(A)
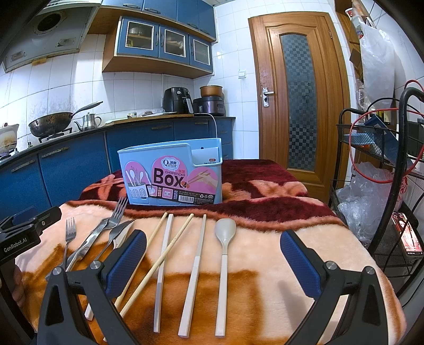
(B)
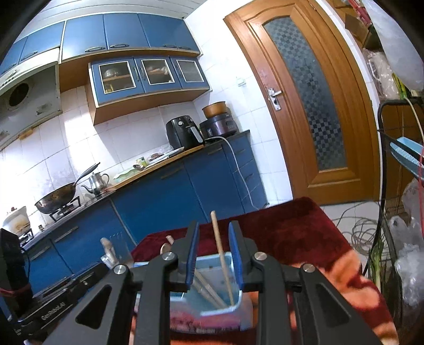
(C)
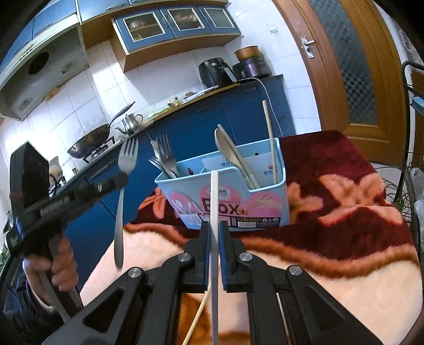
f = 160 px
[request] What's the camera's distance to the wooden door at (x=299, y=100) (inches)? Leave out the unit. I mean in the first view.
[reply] 43.1
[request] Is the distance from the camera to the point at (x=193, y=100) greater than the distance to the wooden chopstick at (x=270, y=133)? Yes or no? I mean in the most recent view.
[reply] yes
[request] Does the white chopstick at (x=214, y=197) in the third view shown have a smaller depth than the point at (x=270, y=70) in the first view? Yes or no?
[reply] yes
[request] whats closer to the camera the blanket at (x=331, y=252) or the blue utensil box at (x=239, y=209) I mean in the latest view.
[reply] blanket
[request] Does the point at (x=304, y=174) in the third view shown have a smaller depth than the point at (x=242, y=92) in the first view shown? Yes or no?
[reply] yes
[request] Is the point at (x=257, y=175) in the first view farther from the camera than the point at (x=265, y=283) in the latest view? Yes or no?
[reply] yes
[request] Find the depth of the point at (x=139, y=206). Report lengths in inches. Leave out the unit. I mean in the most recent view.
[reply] 17.5
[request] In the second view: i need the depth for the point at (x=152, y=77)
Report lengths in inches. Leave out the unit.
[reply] 39.7
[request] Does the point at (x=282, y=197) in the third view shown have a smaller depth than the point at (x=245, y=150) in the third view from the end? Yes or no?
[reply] yes
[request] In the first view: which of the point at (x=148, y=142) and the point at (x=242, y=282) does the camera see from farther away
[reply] point at (x=148, y=142)
